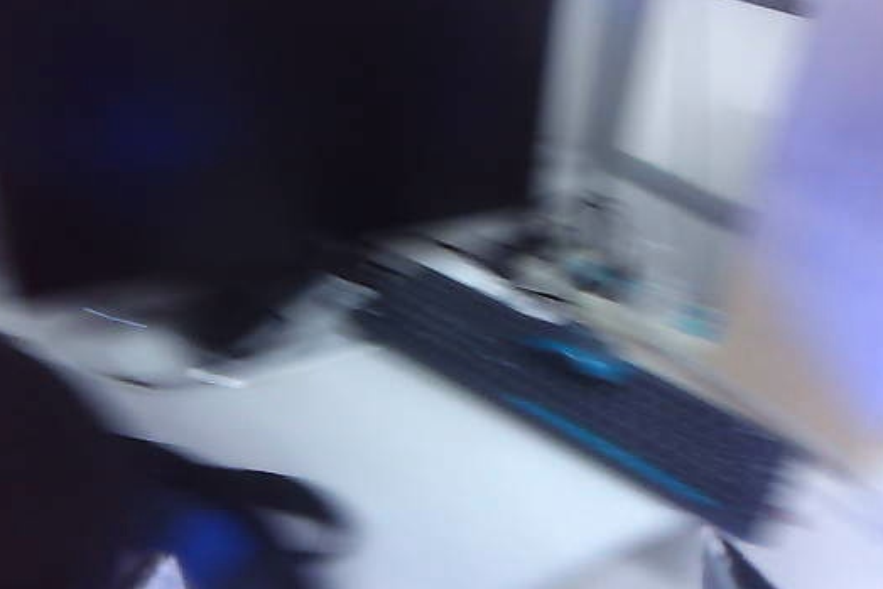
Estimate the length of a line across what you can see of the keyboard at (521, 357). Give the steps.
Physical size ≈ 43.1 cm
Edge pixels: (378, 278), (770, 494)
Size in pixels = √((770 − 378)² + (494 − 278)²) = 448 px
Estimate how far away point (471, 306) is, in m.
0.79
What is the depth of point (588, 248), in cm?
101.3
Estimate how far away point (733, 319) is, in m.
0.84
